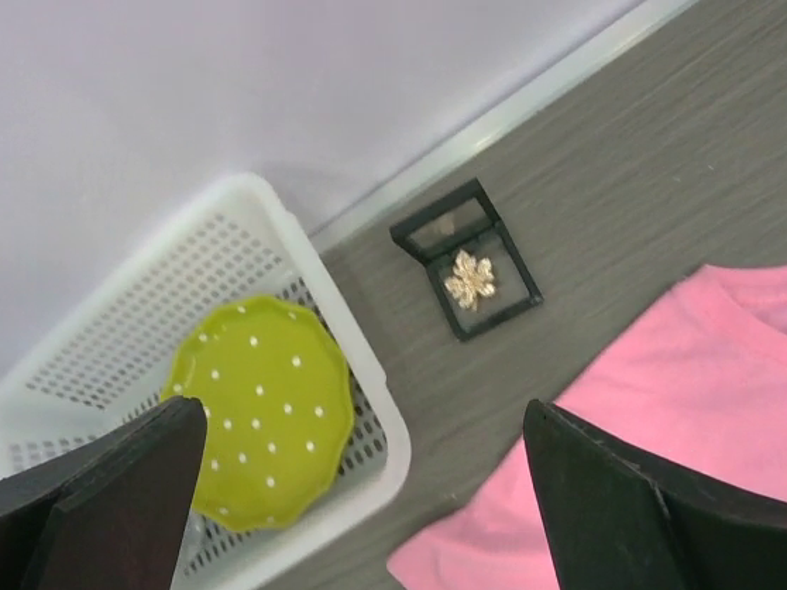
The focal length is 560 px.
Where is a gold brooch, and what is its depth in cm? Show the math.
Location: (470, 281)
Edges: (460, 306), (483, 259)
Span in the image = sqrt((483 - 460)**2 + (306 - 259)**2) = 52 px
Physical span ~ 3.9 cm
Distance = focal length * physical span / span in the image = 560 * 3.9 / 52 = 42.0 cm
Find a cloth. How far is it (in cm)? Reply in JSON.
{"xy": [711, 384], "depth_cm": 35.2}
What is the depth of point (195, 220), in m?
0.42
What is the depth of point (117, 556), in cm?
9.8
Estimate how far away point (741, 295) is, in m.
0.35
